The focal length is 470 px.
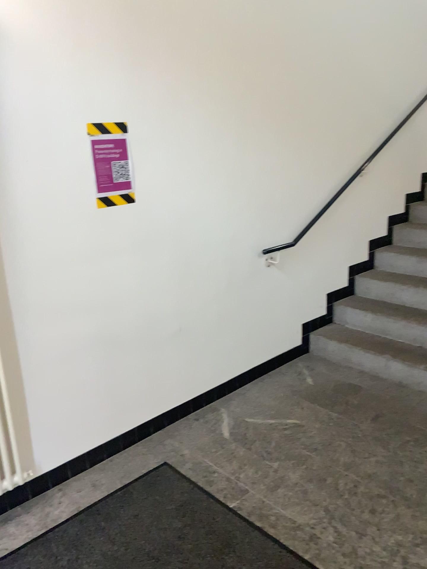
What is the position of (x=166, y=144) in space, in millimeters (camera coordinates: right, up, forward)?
(-230, 673, 2383)

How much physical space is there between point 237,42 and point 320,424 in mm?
2163

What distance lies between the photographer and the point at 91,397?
2326 mm

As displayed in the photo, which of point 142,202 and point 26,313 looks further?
point 142,202

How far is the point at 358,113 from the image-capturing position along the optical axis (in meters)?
3.51

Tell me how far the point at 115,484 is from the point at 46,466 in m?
0.33

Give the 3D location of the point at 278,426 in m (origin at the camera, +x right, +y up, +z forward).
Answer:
(0.36, -0.83, 2.64)

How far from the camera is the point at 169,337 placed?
261cm

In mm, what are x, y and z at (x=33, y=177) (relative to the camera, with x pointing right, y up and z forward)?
(-737, 413, 1948)

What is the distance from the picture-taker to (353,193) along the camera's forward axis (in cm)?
368

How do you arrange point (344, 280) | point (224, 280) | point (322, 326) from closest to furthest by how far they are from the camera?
point (224, 280) < point (322, 326) < point (344, 280)

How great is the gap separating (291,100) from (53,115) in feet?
5.25

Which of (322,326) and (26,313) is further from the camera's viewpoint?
(322,326)

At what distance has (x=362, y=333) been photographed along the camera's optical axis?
3.41m

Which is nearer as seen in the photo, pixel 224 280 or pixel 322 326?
pixel 224 280

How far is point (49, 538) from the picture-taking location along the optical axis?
193 centimetres

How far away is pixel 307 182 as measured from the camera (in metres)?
3.23

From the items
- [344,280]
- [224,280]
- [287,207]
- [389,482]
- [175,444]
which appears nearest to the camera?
[389,482]

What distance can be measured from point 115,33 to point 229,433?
2.06 metres

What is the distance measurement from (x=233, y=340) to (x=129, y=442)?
889 mm

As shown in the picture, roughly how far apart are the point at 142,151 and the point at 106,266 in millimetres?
585

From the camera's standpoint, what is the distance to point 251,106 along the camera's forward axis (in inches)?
108

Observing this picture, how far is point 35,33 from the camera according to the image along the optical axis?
186 cm
